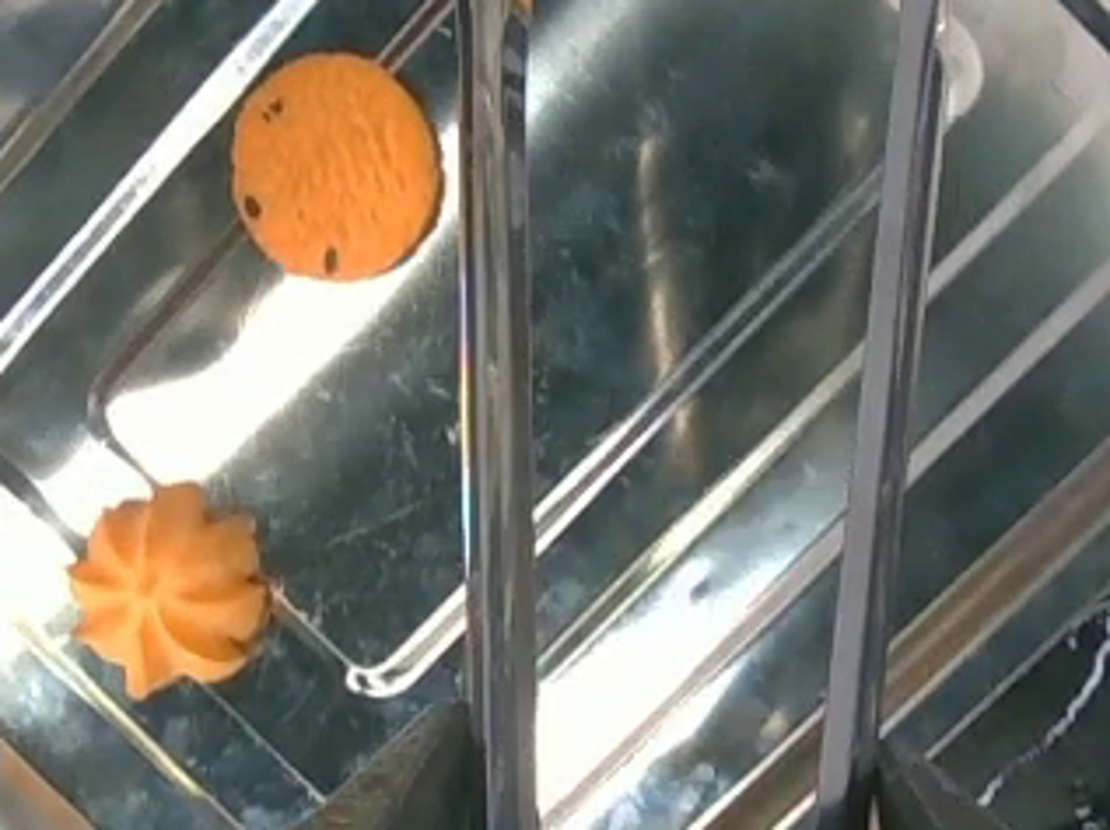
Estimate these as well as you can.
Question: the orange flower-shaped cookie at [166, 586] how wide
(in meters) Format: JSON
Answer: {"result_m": 0.036}

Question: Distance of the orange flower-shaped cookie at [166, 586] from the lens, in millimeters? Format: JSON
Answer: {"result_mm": 277}

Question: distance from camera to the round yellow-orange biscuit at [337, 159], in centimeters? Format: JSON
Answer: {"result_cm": 26.6}

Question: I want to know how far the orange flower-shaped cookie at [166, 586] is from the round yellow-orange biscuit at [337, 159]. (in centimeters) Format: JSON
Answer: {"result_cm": 9.2}

